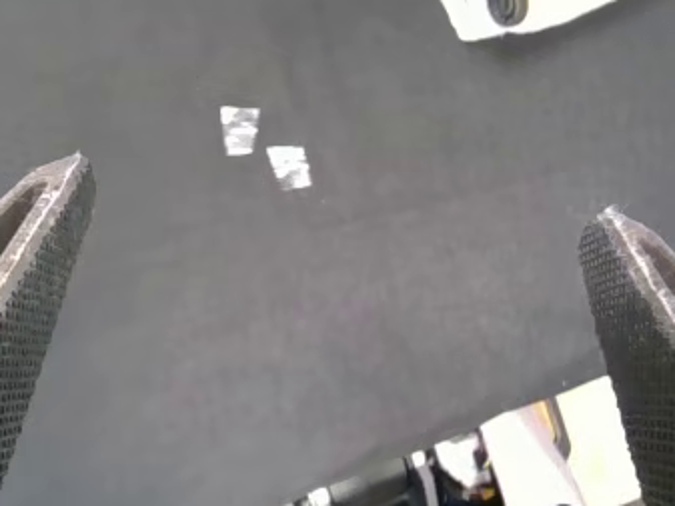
- depth at pixel (529,23): 0.41 m
- depth at pixel (353,157): 0.40 m
- depth at pixel (157,185): 0.37 m
- depth at pixel (573,111): 0.43 m
- depth at pixel (393,183): 0.40 m
- depth at pixel (189,407): 0.36 m
